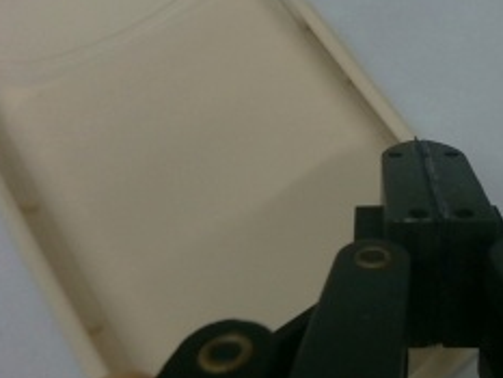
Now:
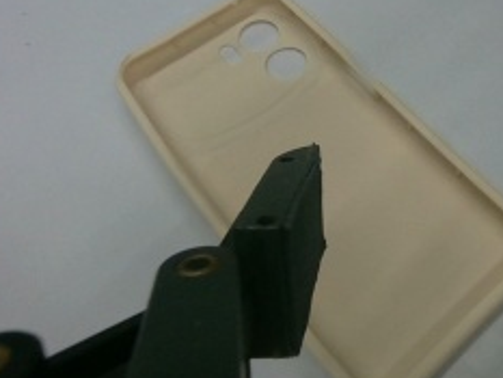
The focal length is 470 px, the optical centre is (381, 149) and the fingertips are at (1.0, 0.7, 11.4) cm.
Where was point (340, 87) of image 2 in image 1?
[252, 2]
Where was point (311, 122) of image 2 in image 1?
[202, 48]
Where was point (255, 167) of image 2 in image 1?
[100, 115]
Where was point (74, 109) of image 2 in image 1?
out of view
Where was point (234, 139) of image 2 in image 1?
[75, 65]
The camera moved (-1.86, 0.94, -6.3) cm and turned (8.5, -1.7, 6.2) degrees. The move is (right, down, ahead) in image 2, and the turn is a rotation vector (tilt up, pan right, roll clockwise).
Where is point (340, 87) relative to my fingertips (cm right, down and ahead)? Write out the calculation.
Match in image 1: (252, 2)
Lens distortion: small
Without the rotation = (252, 2) rotated by (-8.5, 1.7, -6.2) degrees = (260, 90)
Shift in x = 260 − 340 = -80 px
Pixels from centre = 260 − 381 = -121 px
Depth = (focal length × move right − pixels from centre × move ahead) / shift = (470 × (-1.86) − (-121) × (-6.3)) / (-80) = (-874.2 − 762.3) / (-80) = -1636.5 / (-80) = 20.5 cm
Right of the camera = (x − centre x) × depth / focal length = (340 − 381) × 20.5 / 470 = -1.8 cm
Down from the camera = (y − centre y) × depth / focal length = (87 − 149) × 20.5 / 470 = -2.7 cm
From the fingertips = (right, down, depth) − fingertips = (-1.8, -2.7, 20.5) − (1.0, 0.7, 11.4) = (-2.8, -3.4, 9.1) cm
Would the fingertips close on that exact spot? no
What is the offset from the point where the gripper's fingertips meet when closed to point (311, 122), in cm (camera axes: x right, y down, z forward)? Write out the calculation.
Match in image 1: (202, 48)
Lens distortion: small
Without the rotation = (202, 48) rotated by (-8.5, 1.7, -6.2) degrees = (215, 138)
Shift in x = 215 − 311 = -96 px
Pixels from centre = 215 − 381 = -166 px
Depth = (focal length × move right − pixels from centre × move ahead) / shift = (470 × (-1.86) − (-166) × (-6.3)) / (-96) = (-874.2 − 1045.8) / (-96) = -1920 / (-96) = 20.0 cm
Right of the camera = (x − centre x) × depth / focal length = (311 − 381) × 20.0 / 470 = -3.0 cm
Down from the camera = (y − centre y) × depth / focal length = (122 − 149) × 20.0 / 470 = -1.1 cm
From the fingertips = (right, down, depth) − fingertips = (-3.0, -1.1, 20.0) − (1.0, 0.7, 11.4) = (-4.0, -1.8, 8.6) cm
Would the fingertips close on that exact spot? no
